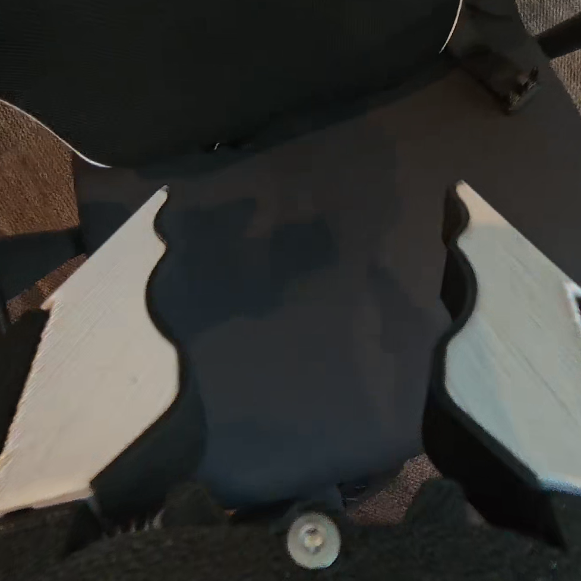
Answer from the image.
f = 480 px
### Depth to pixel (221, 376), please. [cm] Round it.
48 centimeters.

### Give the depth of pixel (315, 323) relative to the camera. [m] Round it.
0.47 meters.

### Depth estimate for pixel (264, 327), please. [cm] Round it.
48 centimeters.

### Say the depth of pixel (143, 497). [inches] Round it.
3 inches.

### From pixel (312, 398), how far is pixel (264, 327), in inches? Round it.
3 inches.

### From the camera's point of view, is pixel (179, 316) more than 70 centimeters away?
No.

